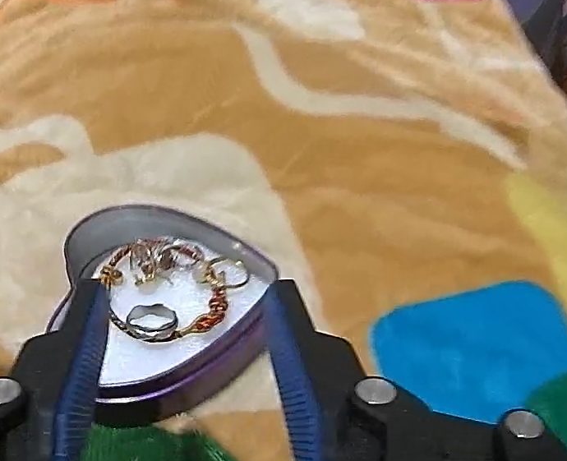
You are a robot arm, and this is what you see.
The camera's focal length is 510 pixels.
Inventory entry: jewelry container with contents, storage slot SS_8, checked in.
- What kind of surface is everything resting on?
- It rests on a soft-looking orange and cream patterned fabric.
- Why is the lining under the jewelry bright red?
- The lining under the jewelry is actually white, not red.
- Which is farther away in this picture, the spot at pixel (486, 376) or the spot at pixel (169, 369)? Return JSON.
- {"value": "spot at pixel (486, 376)"}
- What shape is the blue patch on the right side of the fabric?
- Roughly rectangular with rounded corners
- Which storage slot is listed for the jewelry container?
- SS_8
